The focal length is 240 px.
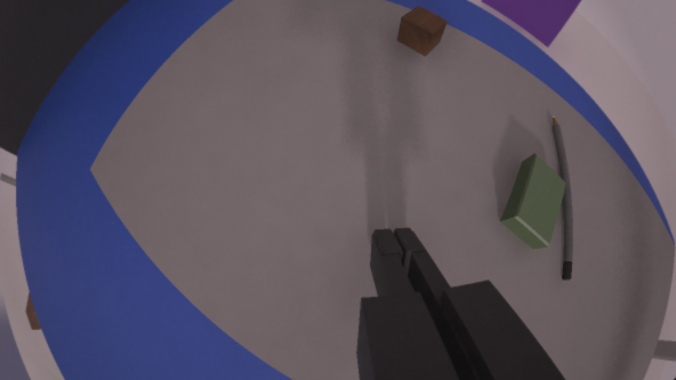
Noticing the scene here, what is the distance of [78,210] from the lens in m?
0.138

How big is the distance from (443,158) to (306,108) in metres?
0.090

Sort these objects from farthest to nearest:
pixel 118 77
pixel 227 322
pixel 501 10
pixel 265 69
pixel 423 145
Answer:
pixel 501 10 → pixel 118 77 → pixel 265 69 → pixel 423 145 → pixel 227 322

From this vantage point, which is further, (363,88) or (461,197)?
(363,88)

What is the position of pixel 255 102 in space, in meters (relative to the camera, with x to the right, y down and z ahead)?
(-0.056, -0.059, 0.151)

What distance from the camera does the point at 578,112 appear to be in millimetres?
145

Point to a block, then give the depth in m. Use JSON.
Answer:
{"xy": [534, 203], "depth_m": 0.108}

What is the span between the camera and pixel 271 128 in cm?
14.5

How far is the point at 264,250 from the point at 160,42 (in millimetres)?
262

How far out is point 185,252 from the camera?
0.125 m

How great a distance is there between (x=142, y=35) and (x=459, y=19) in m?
0.377

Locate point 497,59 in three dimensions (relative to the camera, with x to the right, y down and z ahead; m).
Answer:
(0.138, -0.111, 0.159)

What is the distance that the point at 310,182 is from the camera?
0.442 ft

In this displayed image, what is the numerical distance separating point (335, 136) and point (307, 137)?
0.053 ft

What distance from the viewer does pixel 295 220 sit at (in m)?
0.129

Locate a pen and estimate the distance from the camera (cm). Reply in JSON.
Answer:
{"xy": [565, 202], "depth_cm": 12.0}

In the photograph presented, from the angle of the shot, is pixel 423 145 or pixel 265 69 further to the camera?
pixel 265 69

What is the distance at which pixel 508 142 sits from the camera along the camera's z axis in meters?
0.138

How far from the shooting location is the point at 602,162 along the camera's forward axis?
13.1 cm
